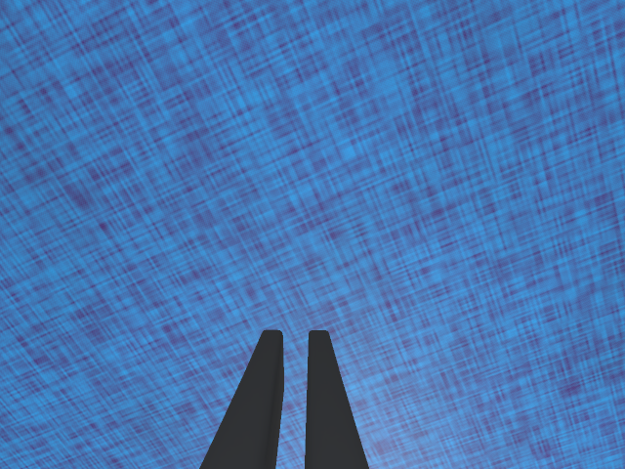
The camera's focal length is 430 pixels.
Along the gripper's pointing direction, would the surface at 450,349 lie beyond a 0.06 meters advance? Write 1 for yes and 0 for no.
1
how much left or right till im lined up with the surface at 450,349
Report lengths in m.
0.072 right
How do I get my jaws over to the surface at 603,465? Need all three directions. Report lengths in m.
0.167 right, 0.144 down, 0.101 forward
The surface at 123,463: left or right of the hand?
left
How far in front of the tool tip does the surface at 123,463 sit along the gripper's axis, ignoring sideways offset? Report lengths in m. Digits only.
0.097
In the gripper's frame of reference, is the surface at 123,463 up or down from the jaws' axis, and how much? Report lengths in m.
0.140 down
